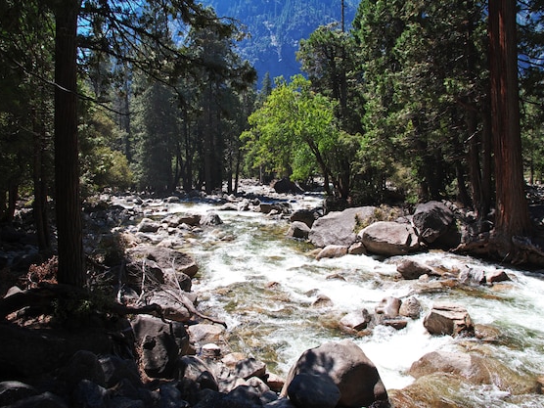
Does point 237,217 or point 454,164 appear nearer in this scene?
point 454,164

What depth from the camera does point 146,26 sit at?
6.43m

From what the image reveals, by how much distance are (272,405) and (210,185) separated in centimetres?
3448

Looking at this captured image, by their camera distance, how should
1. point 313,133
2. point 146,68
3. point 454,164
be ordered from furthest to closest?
point 313,133 → point 454,164 → point 146,68

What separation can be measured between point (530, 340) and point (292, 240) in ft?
33.2

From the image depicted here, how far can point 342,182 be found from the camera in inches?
919

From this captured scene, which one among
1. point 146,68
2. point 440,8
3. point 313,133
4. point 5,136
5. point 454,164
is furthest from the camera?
point 313,133

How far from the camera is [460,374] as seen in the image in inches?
219

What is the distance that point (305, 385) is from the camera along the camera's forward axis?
4.34 metres

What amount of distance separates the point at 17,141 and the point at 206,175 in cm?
2832

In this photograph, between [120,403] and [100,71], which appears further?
[100,71]

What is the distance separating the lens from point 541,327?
7.37 metres

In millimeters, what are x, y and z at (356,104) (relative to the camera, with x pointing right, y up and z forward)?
(5062, 5973, 23479)

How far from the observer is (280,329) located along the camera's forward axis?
7.45m

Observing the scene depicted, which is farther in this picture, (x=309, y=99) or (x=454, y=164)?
(x=309, y=99)

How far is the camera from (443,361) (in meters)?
5.74

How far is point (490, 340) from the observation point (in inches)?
264

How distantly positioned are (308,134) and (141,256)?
12917 millimetres

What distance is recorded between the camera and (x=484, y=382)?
5445 mm

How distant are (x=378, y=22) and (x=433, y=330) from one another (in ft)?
51.7

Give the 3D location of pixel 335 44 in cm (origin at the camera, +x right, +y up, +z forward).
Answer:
(374, 946, 2325)

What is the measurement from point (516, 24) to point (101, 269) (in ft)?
44.2

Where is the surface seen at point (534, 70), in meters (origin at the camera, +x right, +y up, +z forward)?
(8.61, 4.36, 12.89)
